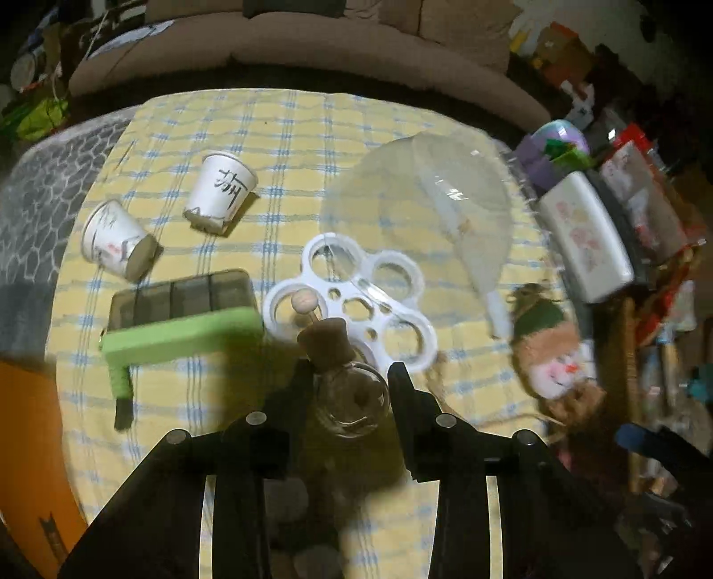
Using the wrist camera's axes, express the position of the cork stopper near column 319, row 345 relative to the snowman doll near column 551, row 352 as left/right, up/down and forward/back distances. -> left: 17.9 cm, up: 2.6 cm and back: 6.4 cm
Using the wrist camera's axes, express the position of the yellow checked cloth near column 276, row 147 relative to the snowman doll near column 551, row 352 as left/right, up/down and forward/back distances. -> left: 23.7 cm, up: 19.0 cm and forward: 5.1 cm
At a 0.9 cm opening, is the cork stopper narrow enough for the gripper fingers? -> no
